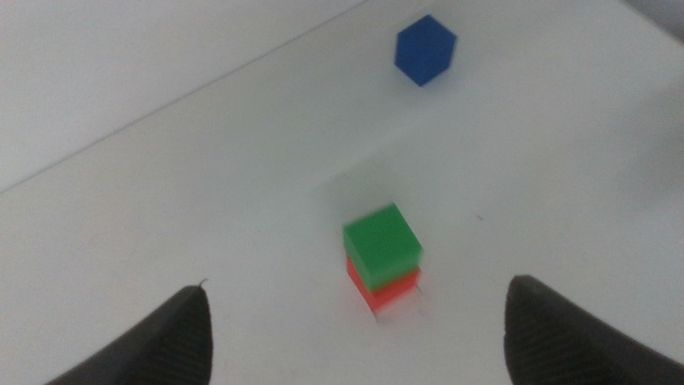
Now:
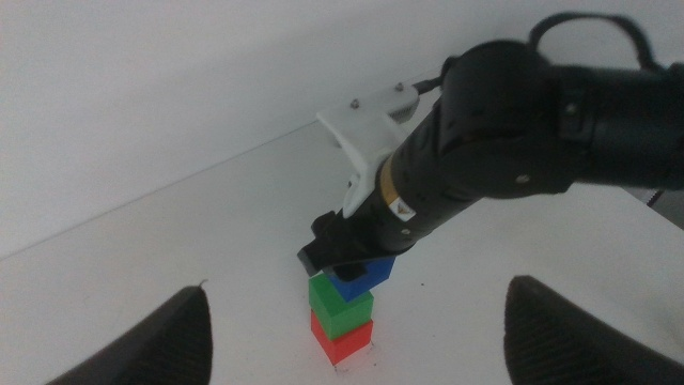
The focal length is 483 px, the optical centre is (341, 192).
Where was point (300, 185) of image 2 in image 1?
[332, 96]
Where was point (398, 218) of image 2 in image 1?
moved
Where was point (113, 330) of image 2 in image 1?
[128, 273]
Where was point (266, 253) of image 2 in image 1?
[294, 182]
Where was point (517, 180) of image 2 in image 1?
moved
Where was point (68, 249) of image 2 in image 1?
[74, 179]
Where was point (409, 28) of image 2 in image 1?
out of view
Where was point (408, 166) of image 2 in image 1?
moved
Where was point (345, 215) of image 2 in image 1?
moved
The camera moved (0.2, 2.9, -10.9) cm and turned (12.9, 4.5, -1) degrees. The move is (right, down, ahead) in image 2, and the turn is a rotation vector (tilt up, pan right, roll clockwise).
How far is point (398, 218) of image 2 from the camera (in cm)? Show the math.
Match in image 1: it moved, so can't triangulate
Estimated depth ~ 30.7 cm
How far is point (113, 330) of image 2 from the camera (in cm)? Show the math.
Match in image 1: (128, 273)
Lens distortion: small
Corrected for the turn = (128, 273) rotated by (-12.9, -4.5, 1) degrees = (62, 393)
Shift in y = 393 - 330 = 63 px
Pixels from centre = 393 - 192 = 201 px
Depth = (focal length * move down - pixels from centre * move ahead) / shift = (483 * 2.9 - 201 * (-10.9)) / 63 = (1400.7 - (-2190.9)) / 63 = 3591.6 / 63 = 57.0 cm
